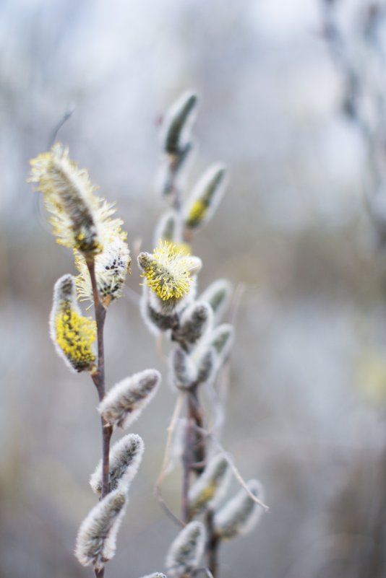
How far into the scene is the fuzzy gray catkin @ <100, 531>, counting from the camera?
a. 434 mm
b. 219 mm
b

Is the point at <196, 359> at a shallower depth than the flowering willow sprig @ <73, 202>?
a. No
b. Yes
a

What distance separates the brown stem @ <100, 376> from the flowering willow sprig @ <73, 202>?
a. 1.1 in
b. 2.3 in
b

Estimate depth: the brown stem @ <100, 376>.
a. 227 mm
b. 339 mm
a

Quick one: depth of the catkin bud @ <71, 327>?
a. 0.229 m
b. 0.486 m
a

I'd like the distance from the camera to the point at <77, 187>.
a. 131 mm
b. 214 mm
b

